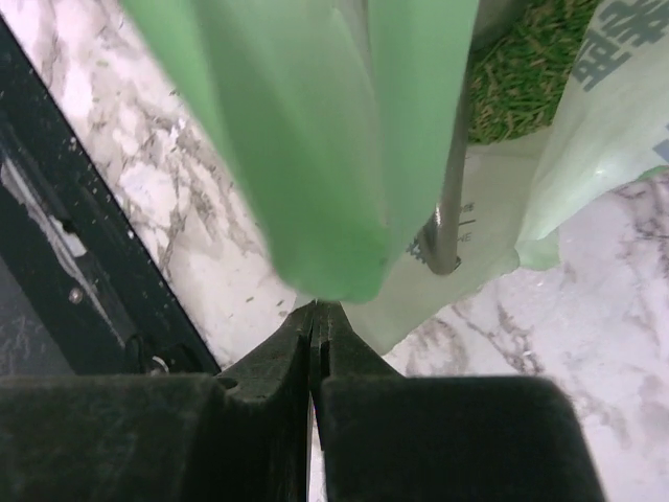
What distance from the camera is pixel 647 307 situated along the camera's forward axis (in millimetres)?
261

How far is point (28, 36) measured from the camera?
1.100 ft

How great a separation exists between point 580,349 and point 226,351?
257 mm

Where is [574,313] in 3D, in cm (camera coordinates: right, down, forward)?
(15.8, 4.0, 27.1)

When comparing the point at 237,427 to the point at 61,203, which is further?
the point at 61,203

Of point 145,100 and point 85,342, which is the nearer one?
point 145,100

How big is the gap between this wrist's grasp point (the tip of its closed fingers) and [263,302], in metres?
0.17

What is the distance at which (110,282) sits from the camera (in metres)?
0.34

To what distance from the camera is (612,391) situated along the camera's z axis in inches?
10.65

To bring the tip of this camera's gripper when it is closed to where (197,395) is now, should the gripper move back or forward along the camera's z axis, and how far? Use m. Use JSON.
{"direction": "back", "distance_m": 0.116}

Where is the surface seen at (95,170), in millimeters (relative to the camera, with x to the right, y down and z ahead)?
(-199, -68, 337)

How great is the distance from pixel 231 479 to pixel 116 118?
0.36 metres

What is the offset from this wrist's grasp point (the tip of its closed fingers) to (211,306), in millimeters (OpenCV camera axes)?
(-92, 25, 176)

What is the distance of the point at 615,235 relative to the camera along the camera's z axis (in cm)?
26.1

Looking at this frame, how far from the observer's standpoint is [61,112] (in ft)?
1.11

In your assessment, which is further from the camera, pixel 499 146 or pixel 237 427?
pixel 499 146

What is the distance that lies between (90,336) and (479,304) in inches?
12.53

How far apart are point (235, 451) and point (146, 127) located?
336 mm

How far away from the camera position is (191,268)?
0.33m

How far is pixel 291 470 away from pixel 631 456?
1.008 ft

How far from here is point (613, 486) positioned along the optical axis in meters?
0.28

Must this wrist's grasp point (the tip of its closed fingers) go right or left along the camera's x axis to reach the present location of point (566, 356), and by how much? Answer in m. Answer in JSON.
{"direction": "right", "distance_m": 0.161}

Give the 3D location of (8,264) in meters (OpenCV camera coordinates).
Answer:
(-0.290, 0.010, 0.360)

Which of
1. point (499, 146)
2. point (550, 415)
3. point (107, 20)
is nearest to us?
point (550, 415)

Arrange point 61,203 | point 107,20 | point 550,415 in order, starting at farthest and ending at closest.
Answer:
1. point 61,203
2. point 107,20
3. point 550,415

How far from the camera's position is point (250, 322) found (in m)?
0.32

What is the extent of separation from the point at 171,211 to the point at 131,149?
0.06m
